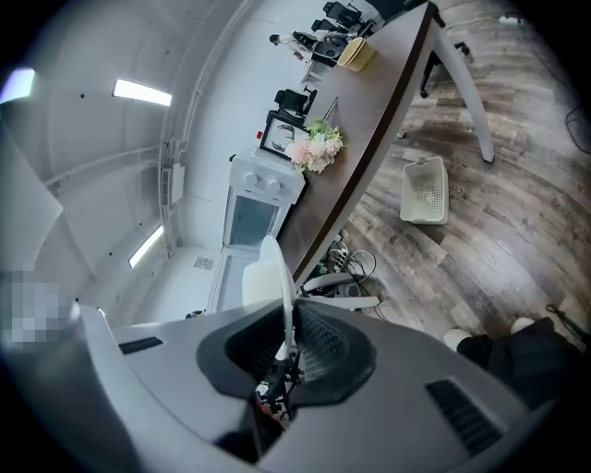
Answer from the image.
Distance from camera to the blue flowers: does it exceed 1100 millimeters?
I can't spot any blue flowers.
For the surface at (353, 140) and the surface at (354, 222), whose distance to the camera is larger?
That would be the surface at (354, 222).
